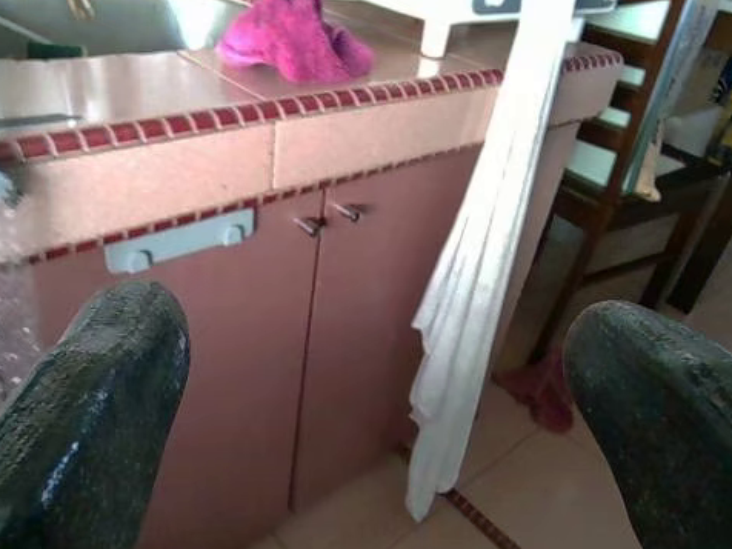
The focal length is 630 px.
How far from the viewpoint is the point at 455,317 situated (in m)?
0.811

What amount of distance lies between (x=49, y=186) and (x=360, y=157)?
282 mm

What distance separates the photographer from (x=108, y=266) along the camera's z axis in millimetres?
522

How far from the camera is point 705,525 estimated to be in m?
0.071

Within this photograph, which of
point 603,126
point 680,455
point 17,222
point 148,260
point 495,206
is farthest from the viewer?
point 603,126

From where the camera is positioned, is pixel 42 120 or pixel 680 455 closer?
pixel 680 455

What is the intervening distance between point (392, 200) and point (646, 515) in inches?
26.47

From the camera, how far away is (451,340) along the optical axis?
2.718 feet

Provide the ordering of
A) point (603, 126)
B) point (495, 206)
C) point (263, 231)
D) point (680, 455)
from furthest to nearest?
point (603, 126) > point (495, 206) > point (263, 231) > point (680, 455)

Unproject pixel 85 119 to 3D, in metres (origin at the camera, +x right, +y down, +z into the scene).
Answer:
(-0.195, -0.108, 0.426)

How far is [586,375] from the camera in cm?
9.9

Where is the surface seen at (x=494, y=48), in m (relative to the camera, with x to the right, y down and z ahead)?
(0.151, -0.268, 0.751)

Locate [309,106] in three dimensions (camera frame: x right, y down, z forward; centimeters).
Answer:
(-4.8, -14.0, 52.4)

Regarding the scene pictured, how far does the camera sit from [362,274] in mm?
783

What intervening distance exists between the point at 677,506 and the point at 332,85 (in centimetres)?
52.6

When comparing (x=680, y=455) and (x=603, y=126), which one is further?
(x=603, y=126)

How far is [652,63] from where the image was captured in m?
0.994

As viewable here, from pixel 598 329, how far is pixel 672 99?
126.6 centimetres

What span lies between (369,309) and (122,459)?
76.7 centimetres

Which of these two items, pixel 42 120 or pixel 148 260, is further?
pixel 148 260

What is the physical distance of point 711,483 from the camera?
0.069 m

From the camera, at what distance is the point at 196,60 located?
1.873ft

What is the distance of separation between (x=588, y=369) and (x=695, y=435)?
0.027 m
